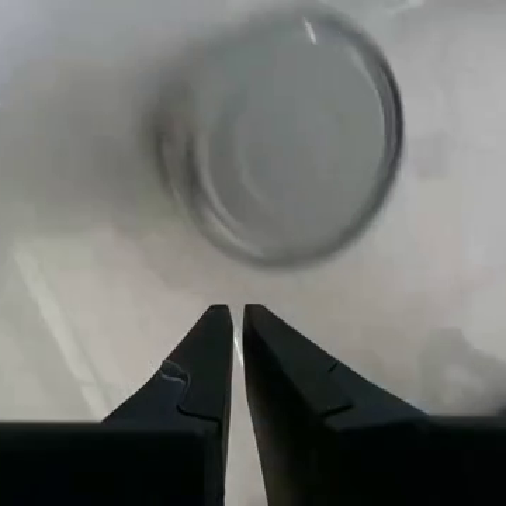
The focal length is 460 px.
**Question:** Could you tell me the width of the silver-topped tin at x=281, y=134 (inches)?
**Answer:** 4.0 in

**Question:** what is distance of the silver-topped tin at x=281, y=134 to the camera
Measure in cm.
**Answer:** 18.6 cm

